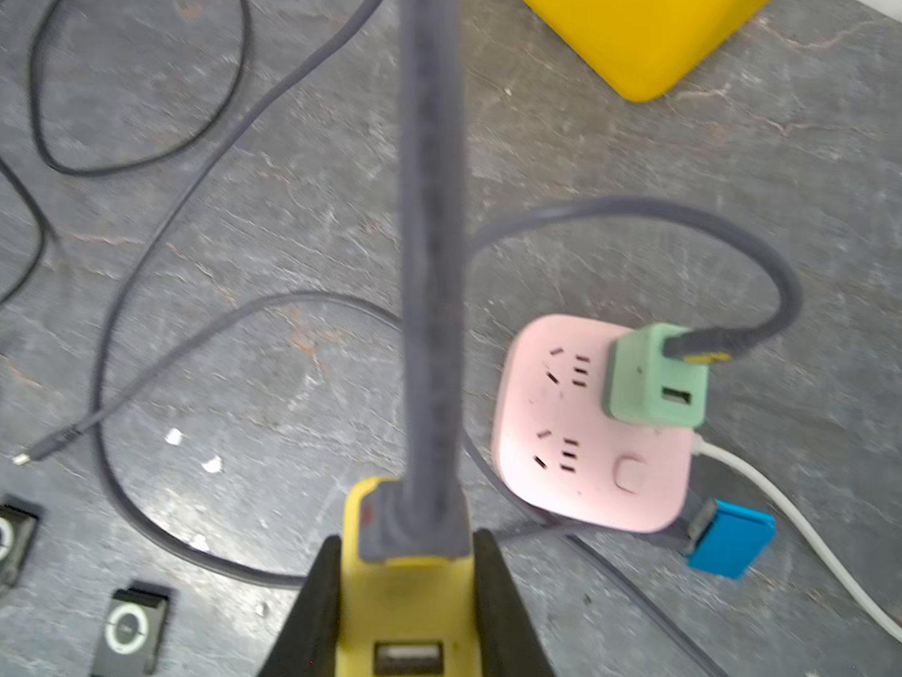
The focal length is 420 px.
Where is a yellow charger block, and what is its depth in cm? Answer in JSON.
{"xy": [407, 604], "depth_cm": 7.7}
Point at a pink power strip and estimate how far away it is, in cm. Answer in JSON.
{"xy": [597, 469], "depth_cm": 21.3}
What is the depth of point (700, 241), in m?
0.267
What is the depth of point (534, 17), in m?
0.306
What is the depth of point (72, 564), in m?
0.244
